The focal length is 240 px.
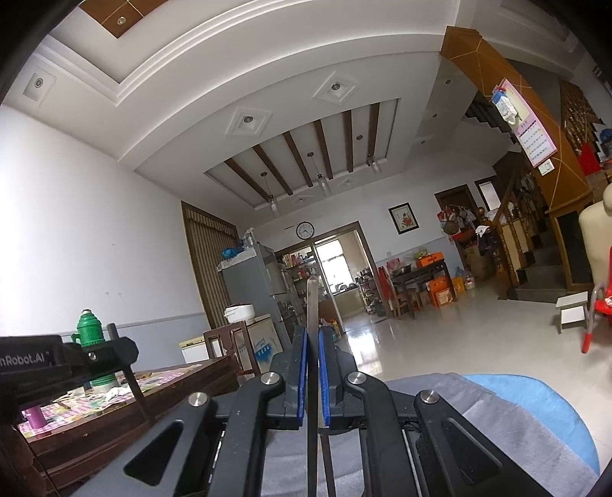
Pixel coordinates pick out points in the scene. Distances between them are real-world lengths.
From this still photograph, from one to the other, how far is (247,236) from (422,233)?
10.910 feet

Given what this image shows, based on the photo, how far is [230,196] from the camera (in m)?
3.307

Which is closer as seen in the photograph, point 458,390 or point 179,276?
point 458,390

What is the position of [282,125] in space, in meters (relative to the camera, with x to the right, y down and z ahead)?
(-0.289, -1.559, 2.202)

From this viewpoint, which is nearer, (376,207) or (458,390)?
(458,390)

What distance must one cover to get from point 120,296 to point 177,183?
1.640m

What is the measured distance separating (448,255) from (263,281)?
11.835ft

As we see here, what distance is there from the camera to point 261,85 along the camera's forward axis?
1536 millimetres

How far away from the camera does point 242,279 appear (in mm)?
3014

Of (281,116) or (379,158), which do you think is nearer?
(281,116)

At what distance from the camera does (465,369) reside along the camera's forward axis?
1.346 metres

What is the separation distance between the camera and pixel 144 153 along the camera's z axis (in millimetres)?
1684

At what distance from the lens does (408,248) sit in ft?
14.228

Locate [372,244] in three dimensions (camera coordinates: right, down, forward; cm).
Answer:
(124.0, -48.7, 449.7)

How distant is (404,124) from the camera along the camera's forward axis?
273.3 centimetres

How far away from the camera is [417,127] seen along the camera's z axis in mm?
2859

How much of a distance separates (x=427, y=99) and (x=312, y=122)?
5.235ft
